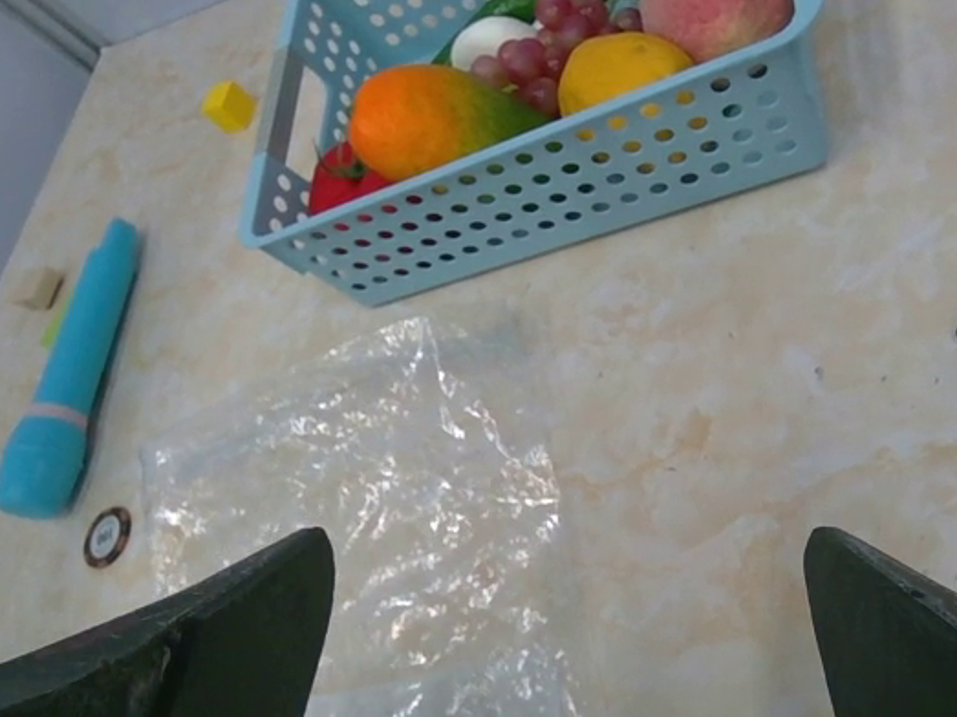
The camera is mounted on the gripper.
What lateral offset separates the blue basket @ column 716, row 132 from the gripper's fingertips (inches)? Right by 2.3 in
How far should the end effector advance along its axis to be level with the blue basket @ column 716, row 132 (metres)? About 0.233 m
